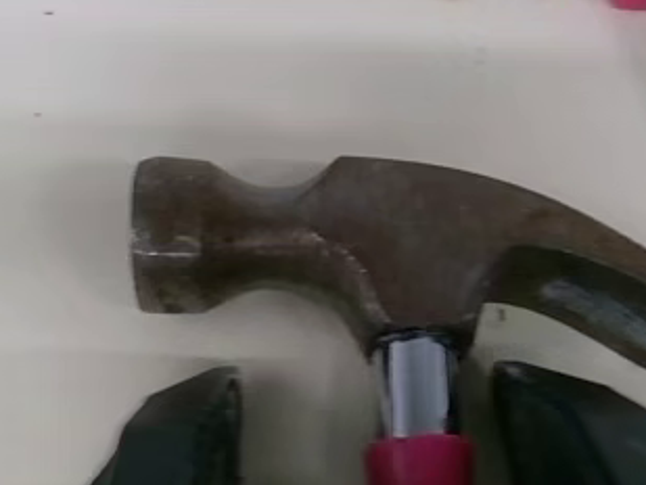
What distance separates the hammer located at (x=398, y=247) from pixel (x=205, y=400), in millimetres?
That's roughly 28 millimetres.

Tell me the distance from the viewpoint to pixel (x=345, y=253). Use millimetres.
Its depth is about 94 millimetres.

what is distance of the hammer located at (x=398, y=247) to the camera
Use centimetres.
That's 9.5 centimetres.

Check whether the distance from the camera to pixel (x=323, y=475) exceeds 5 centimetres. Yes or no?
Yes.

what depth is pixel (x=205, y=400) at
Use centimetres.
It's 9.0 centimetres away.

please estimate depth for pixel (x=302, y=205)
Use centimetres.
9.8 centimetres, roughly.

